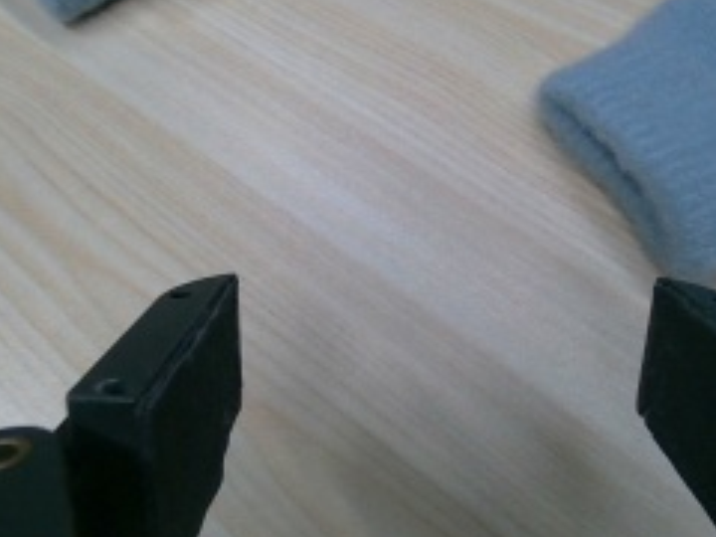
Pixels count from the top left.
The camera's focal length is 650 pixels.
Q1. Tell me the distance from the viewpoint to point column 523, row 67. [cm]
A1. approximately 16.1 cm

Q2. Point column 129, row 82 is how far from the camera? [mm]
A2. approximately 171 mm

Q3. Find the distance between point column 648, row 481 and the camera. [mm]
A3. approximately 117 mm

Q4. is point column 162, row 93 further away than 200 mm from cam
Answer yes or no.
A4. no

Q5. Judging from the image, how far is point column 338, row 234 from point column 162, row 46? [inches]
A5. approximately 3.0 in

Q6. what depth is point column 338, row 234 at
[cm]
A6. approximately 14.5 cm

